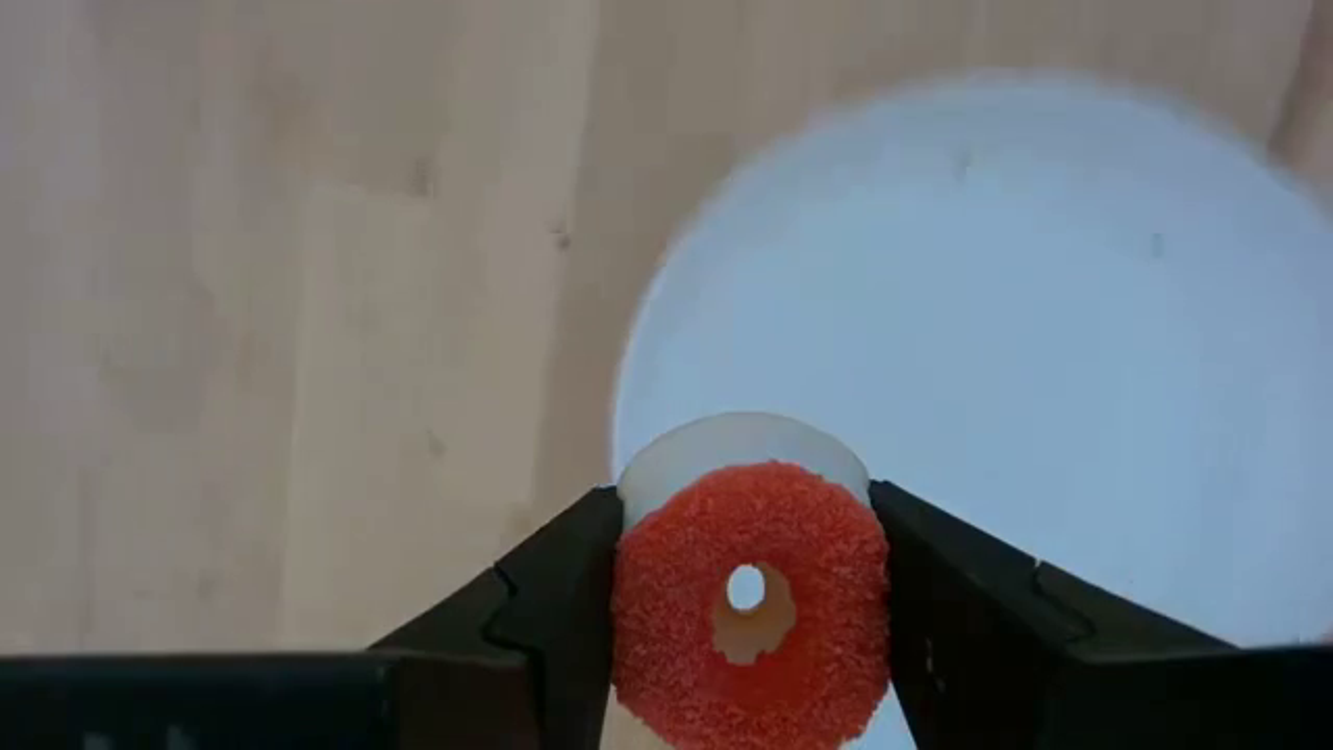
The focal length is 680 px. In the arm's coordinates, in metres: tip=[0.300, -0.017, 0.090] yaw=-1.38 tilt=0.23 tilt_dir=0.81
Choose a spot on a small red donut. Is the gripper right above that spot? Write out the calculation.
Small red donut: pixel (752, 605)
Spot straight below the gripper: (734, 499)
Error right in the image ≈ 0.004 m
Error up in the image ≈ -0.008 m
Image right, in the arm's axes = (cos(yaw), sin(yaw)) = (cos(-1.38), sin(-1.38)) = (0.190, -0.982)
Image up, in the arm's axes = (-sin(yaw), cos(yaw)) = (0.982, 0.190)
Move = error right × image right + error up × image up = 0.004 × (0.190, -0.982) + (-0.008) × (0.982, 0.190) = (-0.007, -0.005) m
New position = tip + move = (0.300, -0.017) + (-0.007, -0.005) = (0.293, -0.022) m
Distance to move = √((-0.007)² + (-0.005)²) = 0.009 m
Lined up (within 0.02 m)? 0.009 < 0.02, so yes
